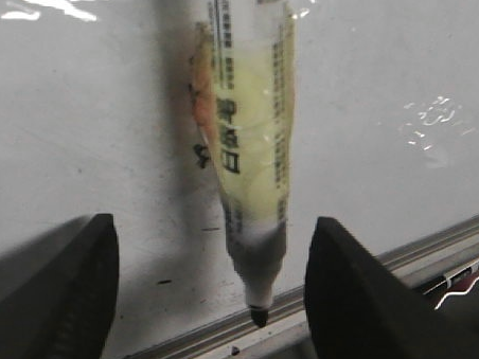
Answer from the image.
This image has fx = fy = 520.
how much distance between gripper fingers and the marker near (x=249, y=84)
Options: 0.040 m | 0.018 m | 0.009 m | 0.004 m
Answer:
0.040 m
